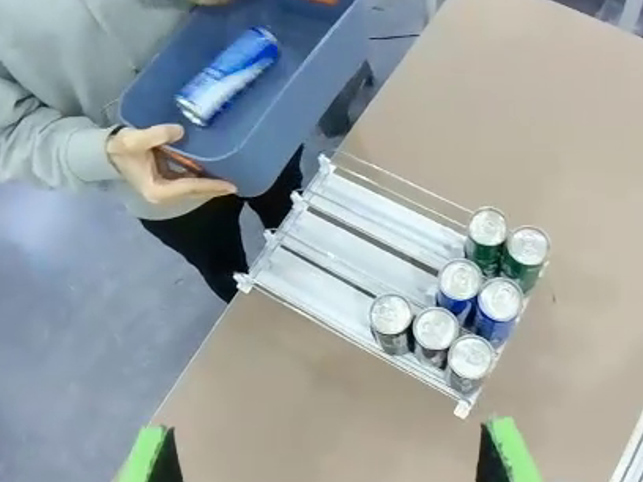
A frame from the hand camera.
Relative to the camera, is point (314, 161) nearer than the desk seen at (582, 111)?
no
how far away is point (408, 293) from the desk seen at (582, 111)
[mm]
About 437 mm.
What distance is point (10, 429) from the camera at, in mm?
That's 1740 mm.
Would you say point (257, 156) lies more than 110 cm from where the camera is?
no
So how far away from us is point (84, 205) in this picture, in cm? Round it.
Its depth is about 210 cm.
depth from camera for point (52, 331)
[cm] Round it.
188 cm or so.
